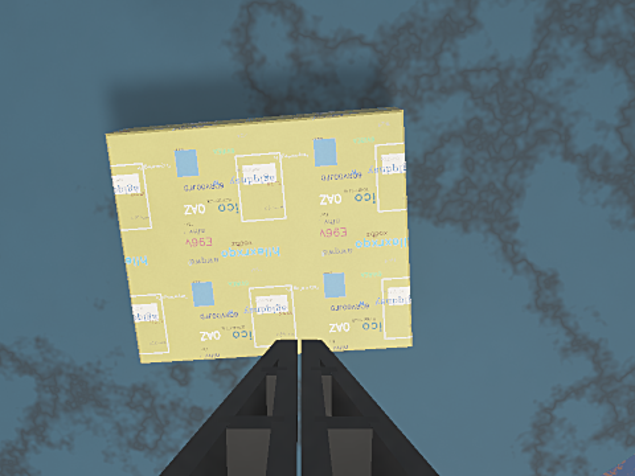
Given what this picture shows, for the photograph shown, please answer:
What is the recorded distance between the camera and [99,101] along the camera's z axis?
0.250 meters

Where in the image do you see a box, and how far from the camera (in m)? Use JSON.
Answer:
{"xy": [265, 233], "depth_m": 0.235}

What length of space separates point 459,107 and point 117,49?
138mm

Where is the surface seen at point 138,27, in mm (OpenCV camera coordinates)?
(-70, -83, 243)

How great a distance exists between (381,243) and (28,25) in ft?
0.533

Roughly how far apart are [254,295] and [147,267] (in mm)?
43

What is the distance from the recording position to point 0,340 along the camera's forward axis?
275 mm

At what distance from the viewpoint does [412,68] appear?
247mm

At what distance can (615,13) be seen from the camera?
24.2cm

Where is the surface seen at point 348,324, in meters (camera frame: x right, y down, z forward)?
(0.012, 0.034, 0.244)

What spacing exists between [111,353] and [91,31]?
138 millimetres

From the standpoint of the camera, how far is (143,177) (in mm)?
230

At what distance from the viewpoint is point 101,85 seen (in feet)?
0.814

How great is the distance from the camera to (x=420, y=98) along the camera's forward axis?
0.250 meters

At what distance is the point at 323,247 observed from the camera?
0.237m
